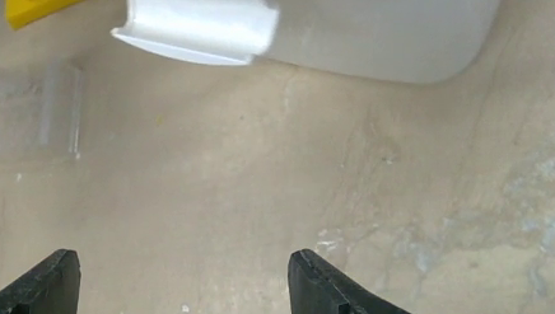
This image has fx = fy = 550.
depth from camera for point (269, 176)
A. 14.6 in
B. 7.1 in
A

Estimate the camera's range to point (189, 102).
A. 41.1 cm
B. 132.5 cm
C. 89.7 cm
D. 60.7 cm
A

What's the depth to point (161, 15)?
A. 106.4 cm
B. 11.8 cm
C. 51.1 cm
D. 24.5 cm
D

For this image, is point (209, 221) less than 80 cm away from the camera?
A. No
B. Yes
B

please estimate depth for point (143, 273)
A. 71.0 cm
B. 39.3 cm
B

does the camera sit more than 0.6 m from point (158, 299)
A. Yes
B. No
B

